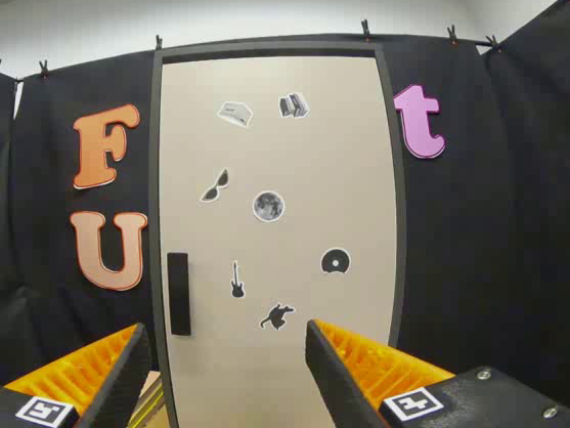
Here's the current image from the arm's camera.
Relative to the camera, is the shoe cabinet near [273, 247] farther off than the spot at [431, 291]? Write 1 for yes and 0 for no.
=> 0
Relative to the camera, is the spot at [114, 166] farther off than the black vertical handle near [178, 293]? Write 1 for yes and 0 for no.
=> 1
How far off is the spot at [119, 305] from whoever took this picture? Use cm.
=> Its depth is about 98.8 cm.
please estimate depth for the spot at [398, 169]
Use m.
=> 0.485 m or so.
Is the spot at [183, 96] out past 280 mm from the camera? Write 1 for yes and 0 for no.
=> 1
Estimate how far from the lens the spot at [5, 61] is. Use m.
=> Roughly 1.375 m from the viewpoint.
